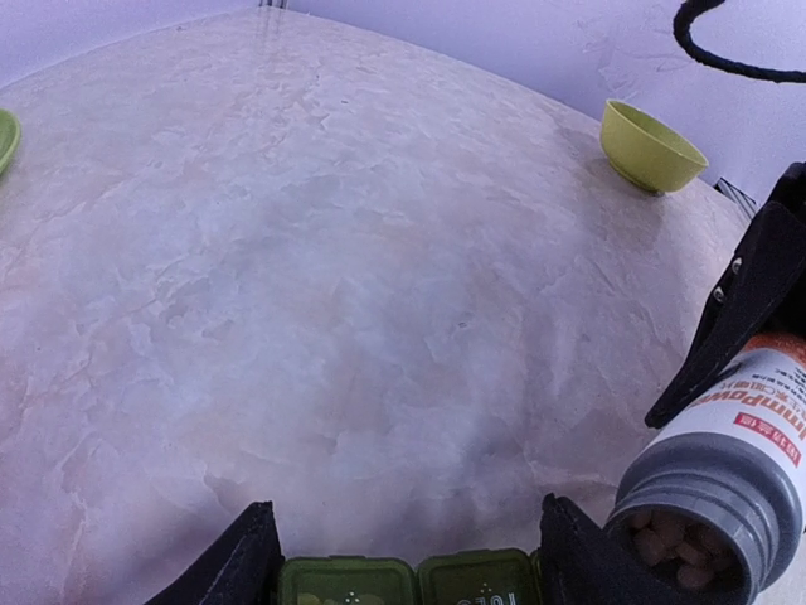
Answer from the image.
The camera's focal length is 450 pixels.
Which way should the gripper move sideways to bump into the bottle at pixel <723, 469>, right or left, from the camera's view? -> right
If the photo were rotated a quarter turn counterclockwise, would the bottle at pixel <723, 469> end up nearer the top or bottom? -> top
